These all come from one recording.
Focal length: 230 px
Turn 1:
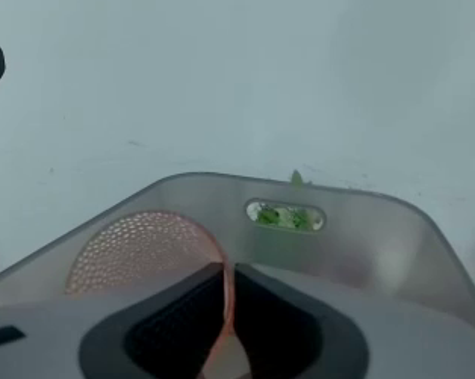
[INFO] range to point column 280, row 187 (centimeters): 23.0
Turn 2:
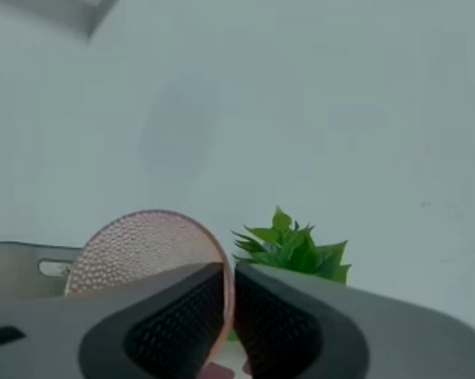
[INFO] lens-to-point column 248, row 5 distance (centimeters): 41.0
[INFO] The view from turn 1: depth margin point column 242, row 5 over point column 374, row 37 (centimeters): 25.7
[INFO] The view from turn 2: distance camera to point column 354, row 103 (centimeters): 36.1
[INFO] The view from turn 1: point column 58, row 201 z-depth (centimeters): 55.3
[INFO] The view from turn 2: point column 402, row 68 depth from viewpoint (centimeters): 31.6
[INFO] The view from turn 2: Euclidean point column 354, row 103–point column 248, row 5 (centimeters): 32.7
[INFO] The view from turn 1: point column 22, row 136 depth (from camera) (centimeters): 44.9
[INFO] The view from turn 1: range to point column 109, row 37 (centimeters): 45.2
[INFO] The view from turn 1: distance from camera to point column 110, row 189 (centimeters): 61.5
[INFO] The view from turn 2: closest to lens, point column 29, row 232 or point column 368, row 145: point column 368, row 145
